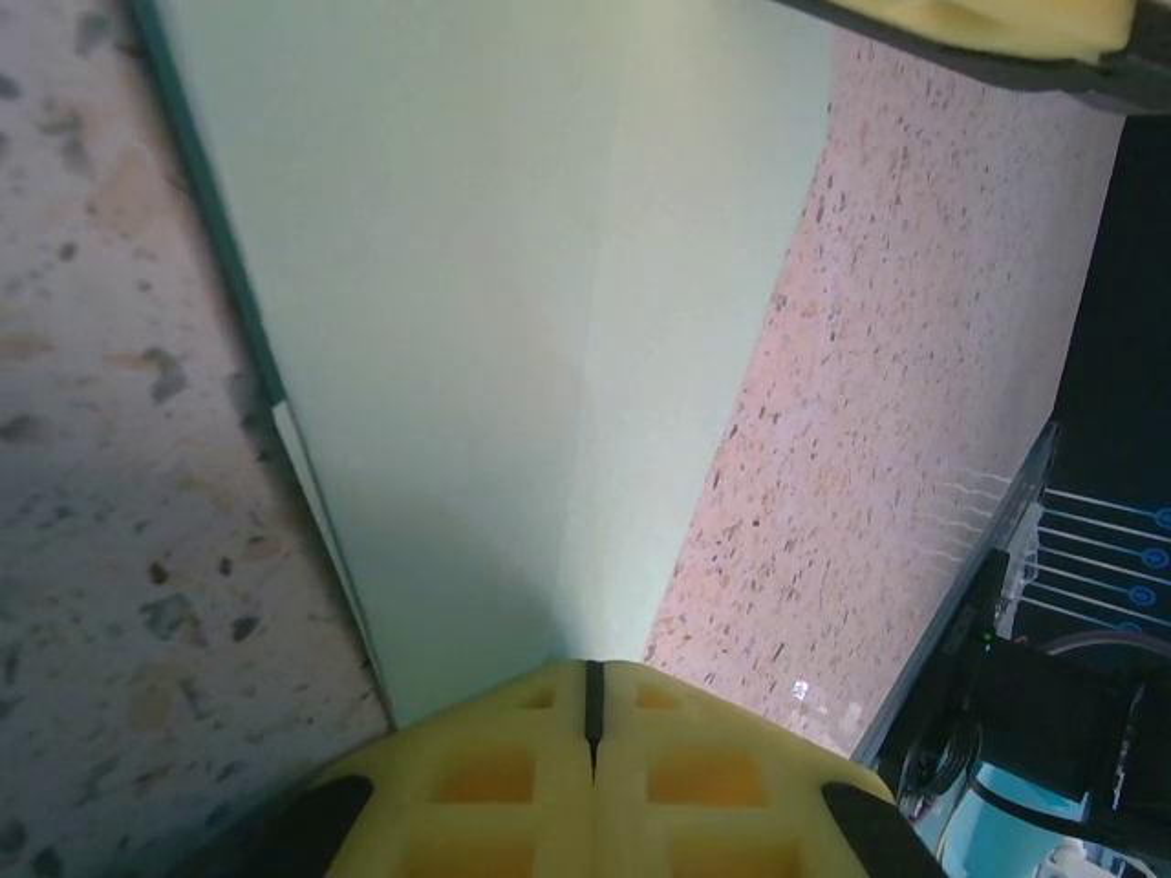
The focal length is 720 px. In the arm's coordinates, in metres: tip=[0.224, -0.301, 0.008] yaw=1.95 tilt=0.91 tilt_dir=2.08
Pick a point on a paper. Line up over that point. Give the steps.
Paper: at (494, 330)
Going straight down, the gripper lands at: (565, 683)
Offset right in the picture ≈ -0.009 m
Offset up in the picture ≈ 0.050 m
Picture right, in the arm's axes = (cos(yaw), sin(yaw)) = (cos(1.95), sin(1.95)) = (-0.370, 0.929)
Picture up, in the arm's axes = (-sin(yaw), cos(yaw)) = (-0.929, -0.370)
Move = offset right * picture right + offset up * picture up = -0.009 * (-0.370, 0.929) + 0.050 * (-0.929, -0.370) = (-0.043, -0.027) m
New position = tip + move = (0.224, -0.301) + (-0.043, -0.027) = (0.181, -0.328) m
Length of the move = sqrt((-0.043)^2 + (-0.027)^2) = 0.051 m
Lined up before the move (within 0.02 m)? 0.051 >= 0.02, so no
